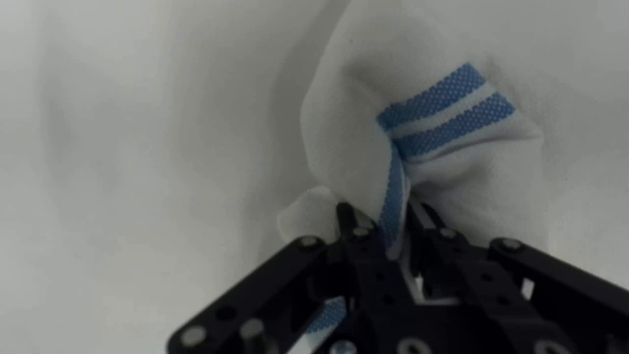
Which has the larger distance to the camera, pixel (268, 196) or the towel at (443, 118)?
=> The more distant is pixel (268, 196).
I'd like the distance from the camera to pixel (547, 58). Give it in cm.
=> About 14.5 cm.
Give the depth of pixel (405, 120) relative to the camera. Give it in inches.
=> Its depth is about 5.8 in.
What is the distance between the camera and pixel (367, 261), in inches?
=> It's 4.1 in away.
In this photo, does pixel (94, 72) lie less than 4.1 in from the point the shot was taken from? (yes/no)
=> No.
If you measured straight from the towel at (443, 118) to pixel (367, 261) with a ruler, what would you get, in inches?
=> Straight line: 2.8 in.
